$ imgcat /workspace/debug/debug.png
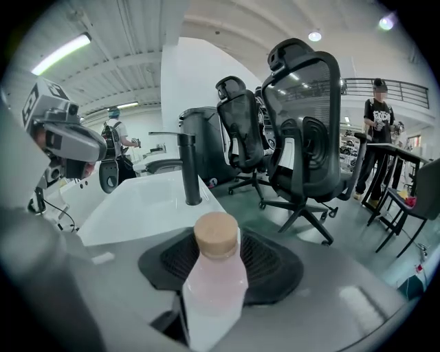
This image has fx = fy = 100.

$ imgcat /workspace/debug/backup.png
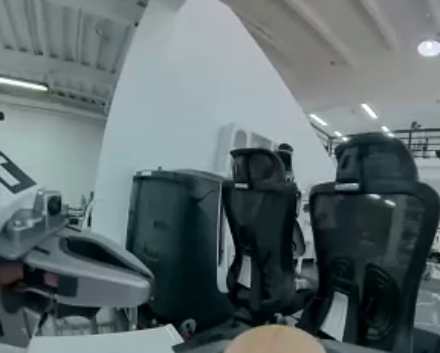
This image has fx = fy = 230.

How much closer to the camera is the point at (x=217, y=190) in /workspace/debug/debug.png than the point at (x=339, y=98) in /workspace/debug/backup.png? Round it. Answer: 4.3 metres
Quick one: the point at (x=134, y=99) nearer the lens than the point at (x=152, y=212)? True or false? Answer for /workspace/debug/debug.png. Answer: false
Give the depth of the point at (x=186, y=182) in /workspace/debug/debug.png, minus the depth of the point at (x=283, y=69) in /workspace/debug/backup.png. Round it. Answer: -5.7 metres
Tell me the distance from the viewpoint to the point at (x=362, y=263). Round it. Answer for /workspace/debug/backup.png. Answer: approximately 0.6 metres
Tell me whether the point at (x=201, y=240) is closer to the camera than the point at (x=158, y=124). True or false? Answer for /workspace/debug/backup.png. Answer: true
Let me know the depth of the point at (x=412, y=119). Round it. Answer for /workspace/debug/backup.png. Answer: approximately 4.6 metres
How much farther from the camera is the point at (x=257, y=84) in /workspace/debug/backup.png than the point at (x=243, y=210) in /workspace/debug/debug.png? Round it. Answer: 2.3 metres
